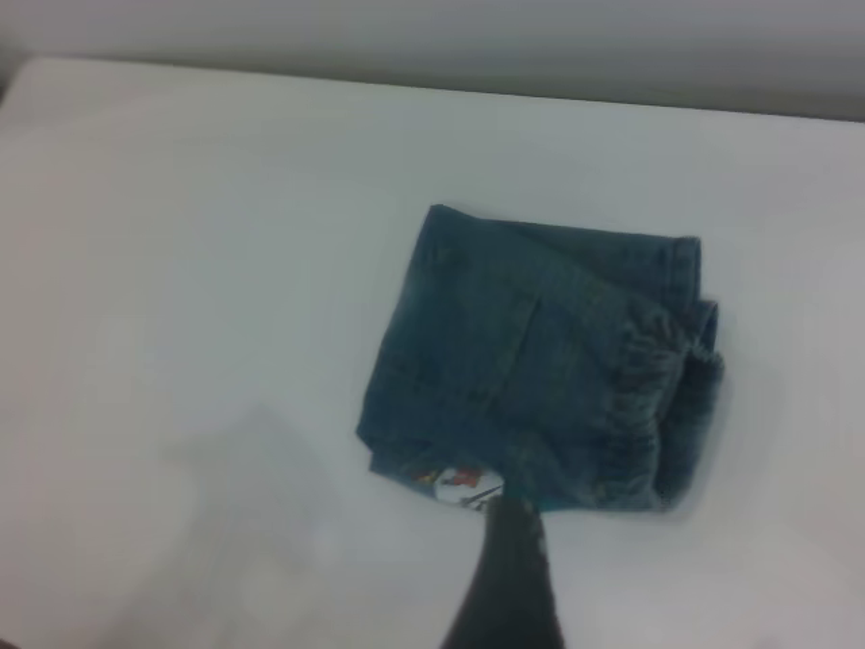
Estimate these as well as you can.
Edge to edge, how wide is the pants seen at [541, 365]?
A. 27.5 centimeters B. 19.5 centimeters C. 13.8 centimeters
A. 27.5 centimeters
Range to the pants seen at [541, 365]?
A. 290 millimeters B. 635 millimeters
B. 635 millimeters
